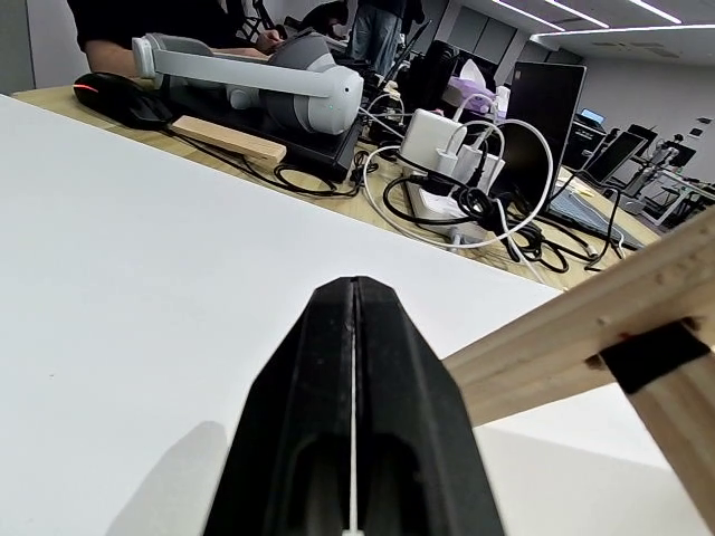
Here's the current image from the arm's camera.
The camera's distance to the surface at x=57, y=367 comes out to 5.4 in.
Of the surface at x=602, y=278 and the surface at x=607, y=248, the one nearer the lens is the surface at x=602, y=278.
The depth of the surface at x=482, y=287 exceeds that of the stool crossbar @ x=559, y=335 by 8.0 in.
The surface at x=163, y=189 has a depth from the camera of 10.7 in.
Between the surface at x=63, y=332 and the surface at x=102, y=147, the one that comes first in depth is the surface at x=63, y=332.
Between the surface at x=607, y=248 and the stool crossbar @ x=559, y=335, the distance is 23.7 in.
